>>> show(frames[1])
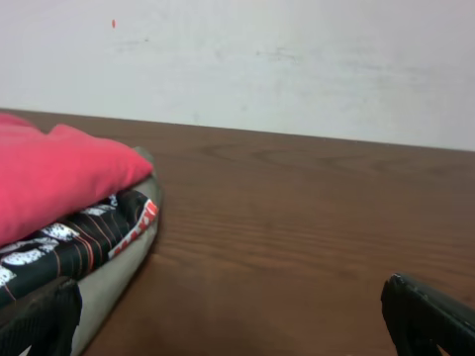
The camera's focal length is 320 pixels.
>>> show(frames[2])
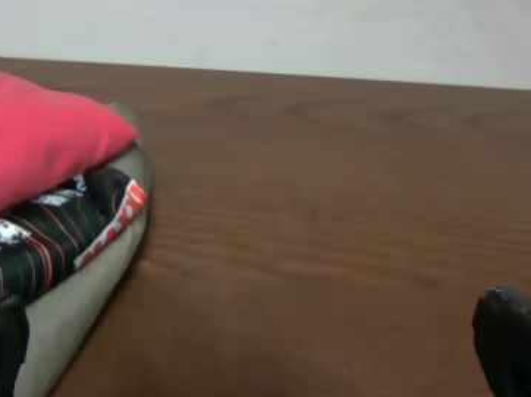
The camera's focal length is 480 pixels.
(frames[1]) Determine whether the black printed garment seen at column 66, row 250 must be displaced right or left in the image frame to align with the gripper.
Right
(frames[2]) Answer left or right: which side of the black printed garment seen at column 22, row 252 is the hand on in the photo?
Right
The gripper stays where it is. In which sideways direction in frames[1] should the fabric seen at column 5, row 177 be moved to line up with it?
Right
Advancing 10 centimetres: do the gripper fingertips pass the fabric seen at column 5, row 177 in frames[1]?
No
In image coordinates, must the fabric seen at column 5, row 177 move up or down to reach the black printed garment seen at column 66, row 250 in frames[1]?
Down
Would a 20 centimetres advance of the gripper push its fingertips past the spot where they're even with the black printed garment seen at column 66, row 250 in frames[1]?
Yes
